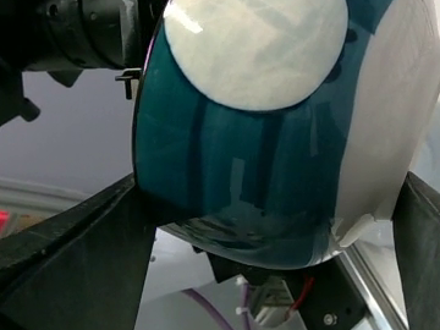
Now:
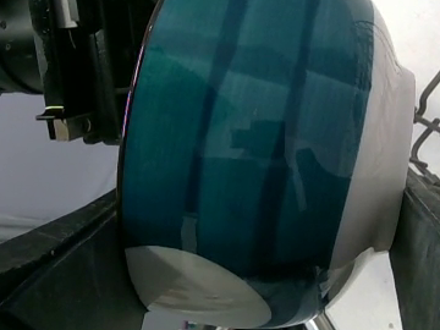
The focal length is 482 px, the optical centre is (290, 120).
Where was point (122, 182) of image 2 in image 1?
on the gripper
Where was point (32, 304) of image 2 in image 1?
on the gripper
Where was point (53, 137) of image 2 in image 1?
moved
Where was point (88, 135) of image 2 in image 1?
moved
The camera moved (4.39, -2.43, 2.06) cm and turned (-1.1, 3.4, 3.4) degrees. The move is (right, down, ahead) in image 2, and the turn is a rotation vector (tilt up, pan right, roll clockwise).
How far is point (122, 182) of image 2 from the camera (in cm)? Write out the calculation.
In image 1: it moves with the camera, so can't triangulate
Depth by eye ≈ 10.4 cm
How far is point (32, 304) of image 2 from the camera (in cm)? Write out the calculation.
In image 1: it moves with the camera, so can't triangulate
Depth by eye ≈ 7.5 cm
